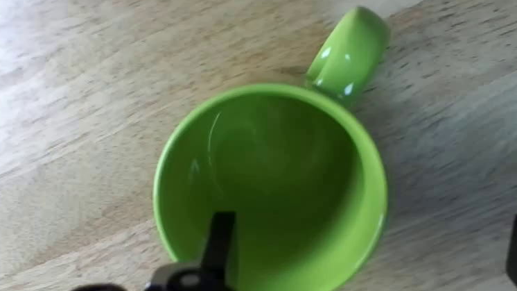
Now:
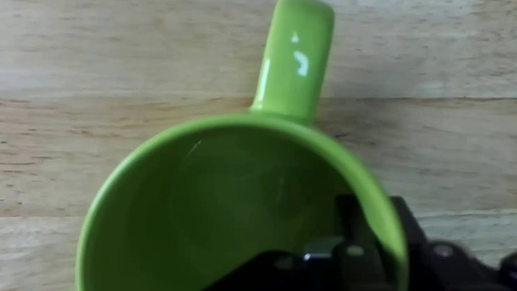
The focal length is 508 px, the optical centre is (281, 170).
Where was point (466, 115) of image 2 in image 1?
out of view
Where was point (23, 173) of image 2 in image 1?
[516, 30]
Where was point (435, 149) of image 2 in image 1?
out of view
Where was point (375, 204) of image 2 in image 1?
moved
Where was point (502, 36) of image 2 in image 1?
out of view
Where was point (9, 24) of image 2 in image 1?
out of view
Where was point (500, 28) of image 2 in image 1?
out of view
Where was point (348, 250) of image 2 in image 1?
on the gripper
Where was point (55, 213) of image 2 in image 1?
out of view
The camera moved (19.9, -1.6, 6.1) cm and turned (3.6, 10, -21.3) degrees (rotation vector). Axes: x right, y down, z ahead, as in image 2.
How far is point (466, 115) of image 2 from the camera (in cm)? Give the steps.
Same point in image 1: out of view, so can't triangulate
Estimated depth ~ 22.6 cm
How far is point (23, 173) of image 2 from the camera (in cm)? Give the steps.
Same point in image 1: (516, 30)
Lens distortion: small
With the camera's turn undone = (516, 30) rotated by (-3.6, -10, 21.3) degrees = (441, 143)
Disparity in x = 441 - 23 = 418 px
Pixels from centre = 441 - 281 = 160 px
Depth = (focal length * move right - pixels from centre * move ahead) / disparity = (508 * 19.9 - 160 * 6.1) / 418 = (10109.2 - 976) / 418 = 9133.2 / 418 = 21.8 cm
